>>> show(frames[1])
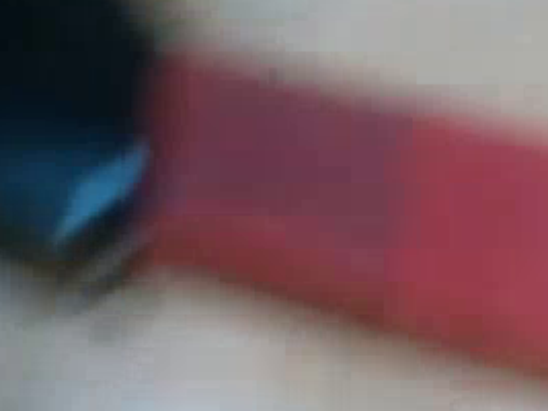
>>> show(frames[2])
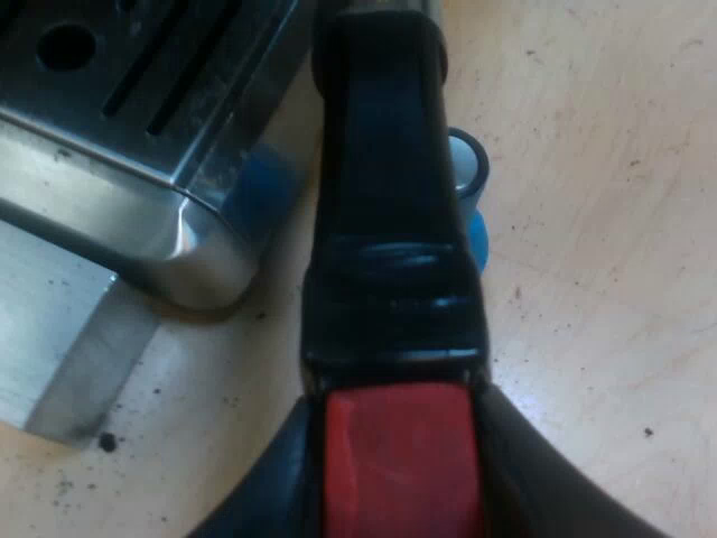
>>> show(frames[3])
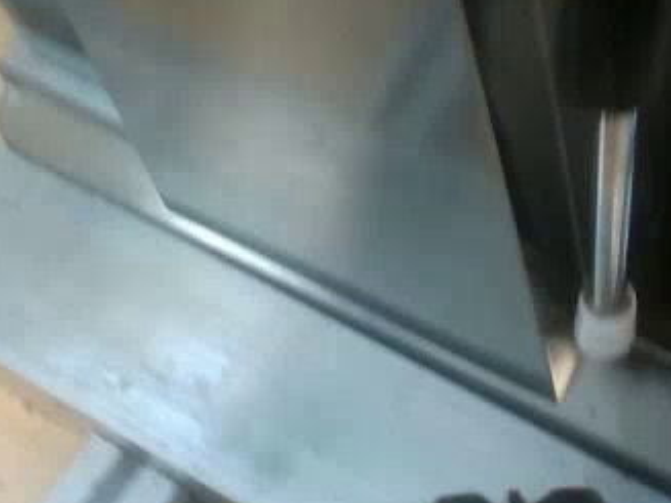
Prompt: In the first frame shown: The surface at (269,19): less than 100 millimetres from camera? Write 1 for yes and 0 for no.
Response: 0

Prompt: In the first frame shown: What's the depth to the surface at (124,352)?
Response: 291 millimetres

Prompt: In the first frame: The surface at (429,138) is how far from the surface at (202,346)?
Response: 72 millimetres

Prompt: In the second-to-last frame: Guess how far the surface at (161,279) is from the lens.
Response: 217 millimetres

